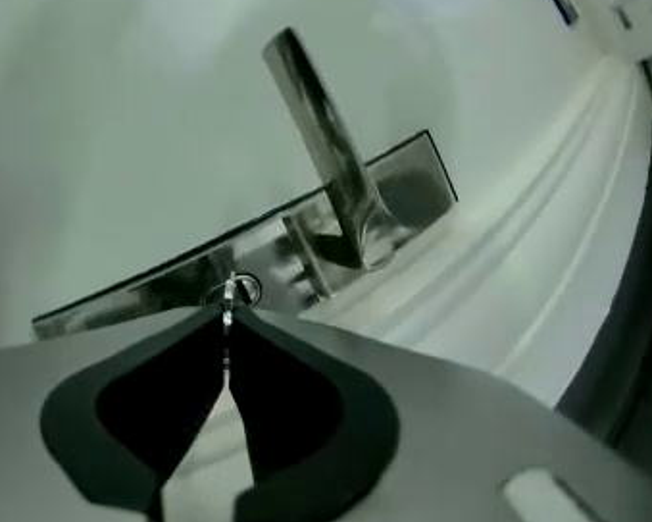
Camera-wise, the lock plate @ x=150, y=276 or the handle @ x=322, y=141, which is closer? handle
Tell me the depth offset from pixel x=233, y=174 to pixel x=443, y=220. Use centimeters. 7.2
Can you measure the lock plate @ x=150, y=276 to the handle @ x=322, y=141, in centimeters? 13.0
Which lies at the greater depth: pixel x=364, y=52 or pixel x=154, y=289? pixel x=364, y=52
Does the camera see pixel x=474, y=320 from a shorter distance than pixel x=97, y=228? No.
